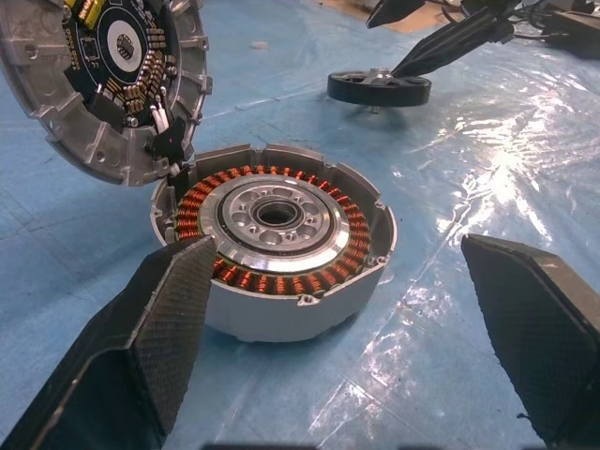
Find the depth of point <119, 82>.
I'd estimate 0.120m.
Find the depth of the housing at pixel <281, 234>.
I'd estimate 0.137m.
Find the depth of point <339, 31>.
I'd estimate 0.500m.
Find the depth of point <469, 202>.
I'd estimate 0.229m.
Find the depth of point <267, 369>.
I'd estimate 0.128m.
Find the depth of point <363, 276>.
I'd estimate 0.121m.
